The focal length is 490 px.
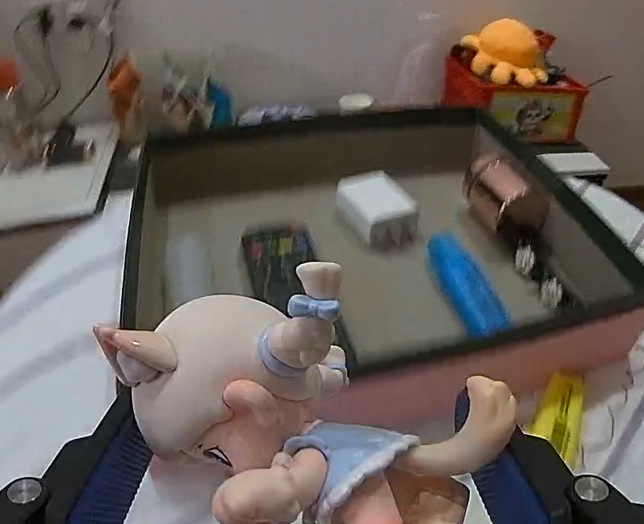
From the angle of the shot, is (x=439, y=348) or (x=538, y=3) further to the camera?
(x=538, y=3)

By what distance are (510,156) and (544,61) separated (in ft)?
3.280

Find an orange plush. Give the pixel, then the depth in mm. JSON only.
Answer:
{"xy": [508, 46], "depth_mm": 994}

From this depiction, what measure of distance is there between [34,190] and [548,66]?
1267 millimetres

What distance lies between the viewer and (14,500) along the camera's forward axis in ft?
0.209

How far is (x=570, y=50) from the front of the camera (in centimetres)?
121.8

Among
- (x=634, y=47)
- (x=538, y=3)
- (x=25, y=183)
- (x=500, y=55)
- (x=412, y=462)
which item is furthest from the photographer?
(x=634, y=47)

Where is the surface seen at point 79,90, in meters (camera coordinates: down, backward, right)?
(-0.414, -1.037, -0.580)

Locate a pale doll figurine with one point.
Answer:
(283, 414)

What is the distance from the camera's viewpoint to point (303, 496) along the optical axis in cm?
7.8

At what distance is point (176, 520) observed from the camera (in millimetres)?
191

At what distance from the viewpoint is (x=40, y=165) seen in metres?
0.969

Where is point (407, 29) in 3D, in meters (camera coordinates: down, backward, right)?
(-0.521, -1.013, 0.196)

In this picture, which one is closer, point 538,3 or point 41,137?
point 41,137

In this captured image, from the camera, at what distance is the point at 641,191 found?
165.4cm

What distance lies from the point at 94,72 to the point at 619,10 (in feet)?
4.852

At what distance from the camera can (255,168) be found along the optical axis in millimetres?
374

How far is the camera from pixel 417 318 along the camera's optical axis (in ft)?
0.929

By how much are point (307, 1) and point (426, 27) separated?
0.279m
